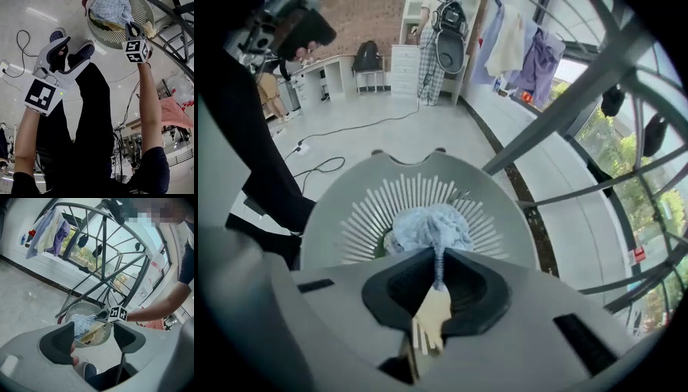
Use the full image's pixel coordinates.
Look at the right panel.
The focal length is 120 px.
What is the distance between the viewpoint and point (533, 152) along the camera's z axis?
0.519m

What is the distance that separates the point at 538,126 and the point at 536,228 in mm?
601

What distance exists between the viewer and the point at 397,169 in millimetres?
233

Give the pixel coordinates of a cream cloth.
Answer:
(430, 315)

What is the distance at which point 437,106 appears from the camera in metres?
1.308

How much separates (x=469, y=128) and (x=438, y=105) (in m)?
0.706

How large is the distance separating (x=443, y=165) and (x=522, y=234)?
0.634 feet

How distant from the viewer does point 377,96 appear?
135.6cm

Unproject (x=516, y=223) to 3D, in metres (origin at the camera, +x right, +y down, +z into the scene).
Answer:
(0.124, 0.050, 0.170)

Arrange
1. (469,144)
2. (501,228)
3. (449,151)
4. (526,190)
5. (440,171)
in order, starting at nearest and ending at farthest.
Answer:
(501,228)
(440,171)
(526,190)
(449,151)
(469,144)

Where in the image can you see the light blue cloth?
(432, 229)

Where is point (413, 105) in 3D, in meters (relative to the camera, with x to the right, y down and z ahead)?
(-0.346, -1.091, 1.213)

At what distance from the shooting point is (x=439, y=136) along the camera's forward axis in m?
0.837

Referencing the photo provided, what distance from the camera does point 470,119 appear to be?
1227 millimetres

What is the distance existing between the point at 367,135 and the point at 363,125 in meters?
0.201

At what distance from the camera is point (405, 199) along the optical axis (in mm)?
294

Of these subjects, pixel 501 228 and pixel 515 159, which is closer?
pixel 515 159

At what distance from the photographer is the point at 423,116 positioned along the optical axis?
3.358 ft

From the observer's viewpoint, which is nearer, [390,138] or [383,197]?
[383,197]
